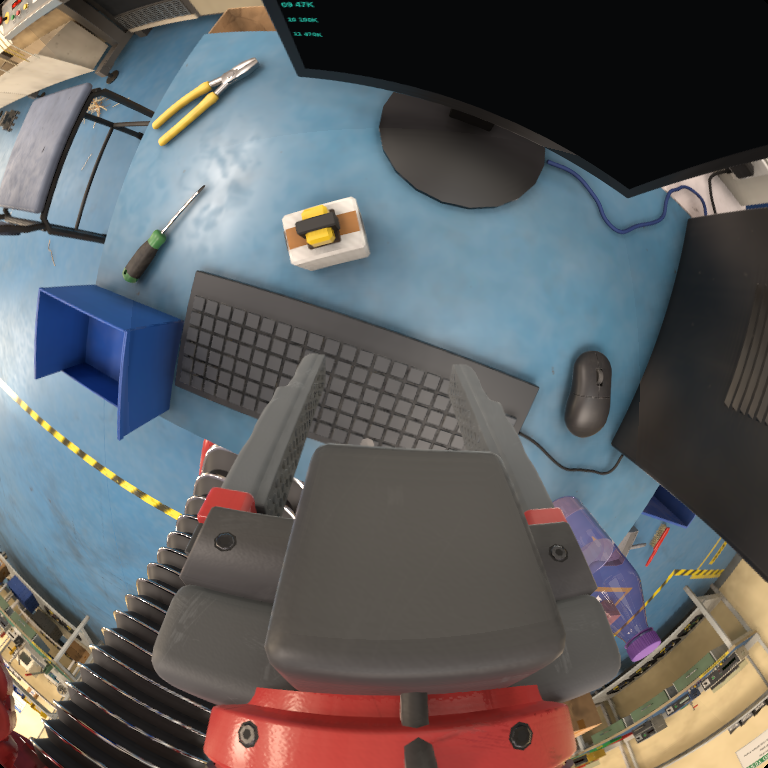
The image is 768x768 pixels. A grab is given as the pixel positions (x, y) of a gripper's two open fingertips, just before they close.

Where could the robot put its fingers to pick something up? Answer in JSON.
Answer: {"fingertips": [[314, 195], [330, 267]]}

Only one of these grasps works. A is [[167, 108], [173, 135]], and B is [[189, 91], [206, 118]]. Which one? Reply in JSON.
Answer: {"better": "B", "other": "finger_hits_object"}

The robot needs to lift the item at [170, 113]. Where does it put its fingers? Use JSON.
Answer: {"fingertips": [[200, 81], [231, 99]]}

